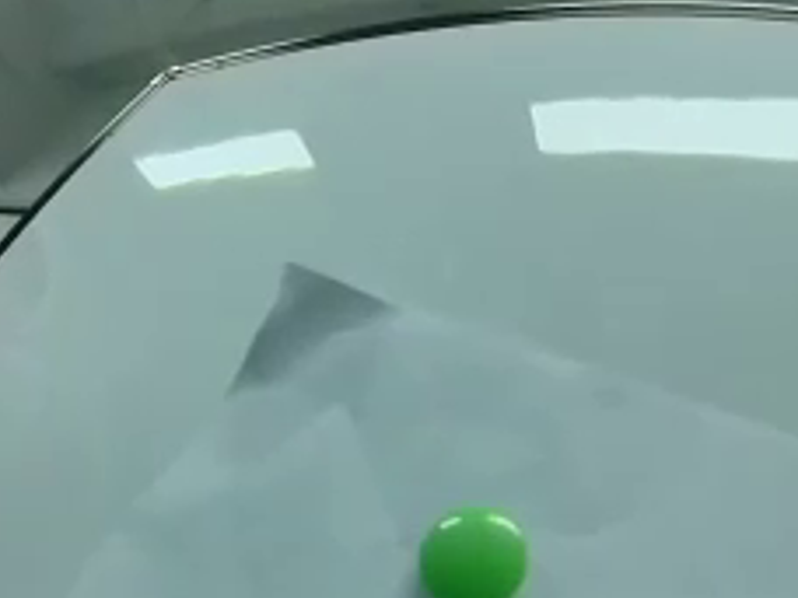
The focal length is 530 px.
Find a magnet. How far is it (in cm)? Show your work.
Location: (474, 561)
Edge pixels: (437, 524), (509, 596)
Apparent span = sqrt((509 - 437)^2 + (596 - 524)^2) = 102 px
Real span: about 2.8 cm
Distance from the camera = focal length * real span / apparent span = 530 * 2.8 / 102 = 14.5 cm
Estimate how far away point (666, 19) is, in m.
0.276
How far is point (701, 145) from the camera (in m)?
0.207
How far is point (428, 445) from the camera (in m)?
0.168
